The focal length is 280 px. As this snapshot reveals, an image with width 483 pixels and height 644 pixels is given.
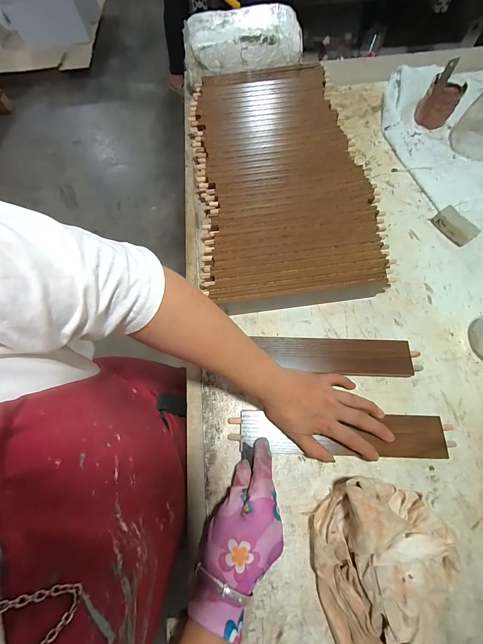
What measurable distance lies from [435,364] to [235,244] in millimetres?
342

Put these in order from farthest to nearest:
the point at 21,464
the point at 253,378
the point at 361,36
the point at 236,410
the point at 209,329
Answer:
the point at 361,36 > the point at 236,410 > the point at 253,378 > the point at 209,329 > the point at 21,464

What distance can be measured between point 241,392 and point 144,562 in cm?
21.9

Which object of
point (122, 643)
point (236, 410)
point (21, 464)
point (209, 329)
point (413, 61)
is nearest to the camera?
point (21, 464)

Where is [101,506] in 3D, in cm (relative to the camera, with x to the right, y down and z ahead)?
(-8.6, 11.3, 16.9)

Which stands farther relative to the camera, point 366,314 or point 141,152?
point 141,152

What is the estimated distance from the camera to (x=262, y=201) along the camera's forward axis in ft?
1.479

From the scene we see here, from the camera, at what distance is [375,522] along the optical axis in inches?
11.19

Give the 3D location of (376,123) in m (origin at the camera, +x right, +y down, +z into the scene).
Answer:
(0.287, -0.423, 0.588)

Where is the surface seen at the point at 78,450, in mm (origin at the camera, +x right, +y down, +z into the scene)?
(-97, 76, 164)

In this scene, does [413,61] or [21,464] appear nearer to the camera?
[21,464]

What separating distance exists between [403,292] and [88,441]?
1.509ft

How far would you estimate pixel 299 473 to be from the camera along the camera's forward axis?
1.144 feet

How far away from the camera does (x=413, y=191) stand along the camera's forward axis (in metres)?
0.516

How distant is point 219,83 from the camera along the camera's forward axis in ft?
1.889

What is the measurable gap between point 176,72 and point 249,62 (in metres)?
2.093

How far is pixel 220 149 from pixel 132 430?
0.488 m

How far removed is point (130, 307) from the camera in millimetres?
220

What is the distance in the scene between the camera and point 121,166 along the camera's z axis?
6.486ft

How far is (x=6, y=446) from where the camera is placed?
0.132 meters

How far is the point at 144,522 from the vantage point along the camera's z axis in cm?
21.1

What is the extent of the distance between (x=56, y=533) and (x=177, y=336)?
0.151 metres

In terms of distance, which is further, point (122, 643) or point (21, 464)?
point (122, 643)
